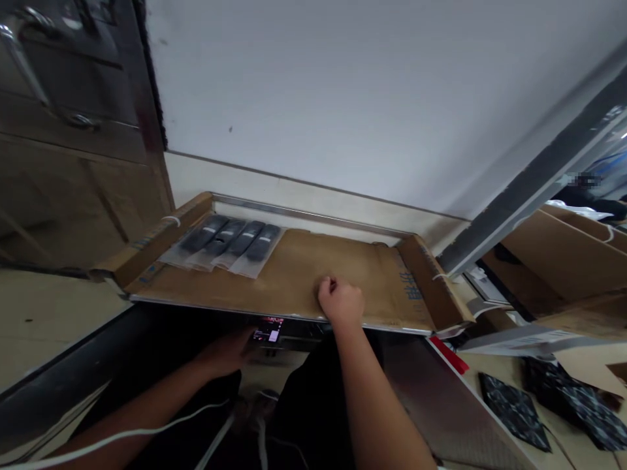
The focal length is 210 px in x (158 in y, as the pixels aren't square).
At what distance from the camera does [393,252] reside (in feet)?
2.114

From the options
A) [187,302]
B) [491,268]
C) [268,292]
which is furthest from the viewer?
[491,268]

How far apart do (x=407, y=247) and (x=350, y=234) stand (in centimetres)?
18.1

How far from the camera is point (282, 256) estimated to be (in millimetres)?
513

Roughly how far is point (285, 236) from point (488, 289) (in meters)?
0.598

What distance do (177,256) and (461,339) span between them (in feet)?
4.453

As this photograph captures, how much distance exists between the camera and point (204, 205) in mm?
516

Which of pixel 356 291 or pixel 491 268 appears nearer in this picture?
pixel 356 291

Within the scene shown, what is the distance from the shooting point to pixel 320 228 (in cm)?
66.1

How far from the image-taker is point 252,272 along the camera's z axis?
1.479 ft

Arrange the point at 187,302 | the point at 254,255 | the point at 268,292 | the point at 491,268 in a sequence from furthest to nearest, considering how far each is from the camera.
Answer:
the point at 491,268 > the point at 254,255 > the point at 268,292 > the point at 187,302

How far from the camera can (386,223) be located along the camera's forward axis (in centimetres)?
60.9

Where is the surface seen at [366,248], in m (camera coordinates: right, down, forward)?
(0.167, 0.056, 0.640)

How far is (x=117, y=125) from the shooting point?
0.440m

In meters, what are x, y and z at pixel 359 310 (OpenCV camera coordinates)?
(0.089, 0.192, 0.395)

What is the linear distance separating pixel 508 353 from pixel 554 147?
1.524m

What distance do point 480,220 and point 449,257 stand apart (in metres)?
0.141

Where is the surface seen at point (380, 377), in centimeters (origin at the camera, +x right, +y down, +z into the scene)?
(9.8, 27.5, 30.0)

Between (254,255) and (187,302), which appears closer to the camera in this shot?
(187,302)

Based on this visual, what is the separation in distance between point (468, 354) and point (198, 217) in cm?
159.6

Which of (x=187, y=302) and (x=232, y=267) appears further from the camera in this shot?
(x=232, y=267)

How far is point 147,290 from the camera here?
0.369 m

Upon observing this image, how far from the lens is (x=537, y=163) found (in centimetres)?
38.2
